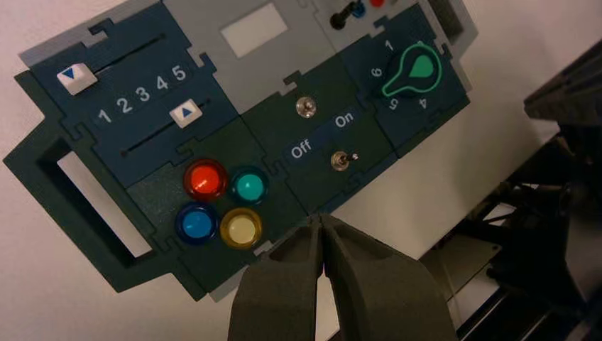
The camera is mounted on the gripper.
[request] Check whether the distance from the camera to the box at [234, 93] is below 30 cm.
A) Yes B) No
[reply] A)
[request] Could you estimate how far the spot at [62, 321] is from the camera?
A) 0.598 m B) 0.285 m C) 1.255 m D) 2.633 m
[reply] B)
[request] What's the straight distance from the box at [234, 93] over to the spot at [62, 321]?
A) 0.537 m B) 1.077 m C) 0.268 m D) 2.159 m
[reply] C)
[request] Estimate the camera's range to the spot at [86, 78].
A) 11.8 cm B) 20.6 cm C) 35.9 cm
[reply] B)
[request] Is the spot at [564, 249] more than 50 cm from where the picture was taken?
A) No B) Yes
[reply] A)
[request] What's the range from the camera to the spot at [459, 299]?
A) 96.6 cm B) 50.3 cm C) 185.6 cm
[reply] B)
